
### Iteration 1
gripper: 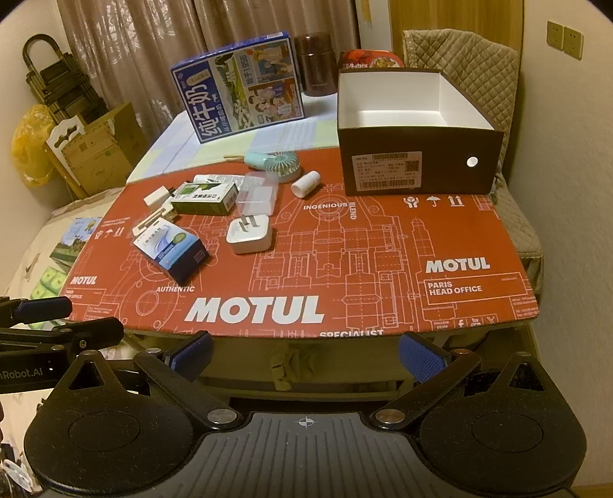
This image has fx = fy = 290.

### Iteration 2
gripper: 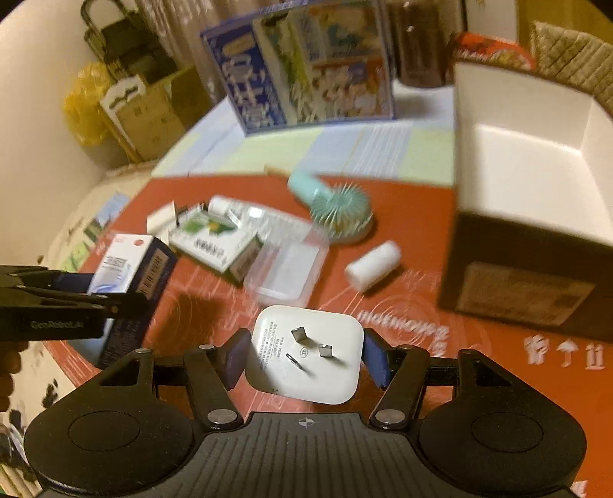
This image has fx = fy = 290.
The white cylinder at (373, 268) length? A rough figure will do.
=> 5 cm
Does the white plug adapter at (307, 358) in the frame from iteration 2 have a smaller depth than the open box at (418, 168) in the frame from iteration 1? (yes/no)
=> yes
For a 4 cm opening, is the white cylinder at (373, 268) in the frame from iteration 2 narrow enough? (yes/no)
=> yes
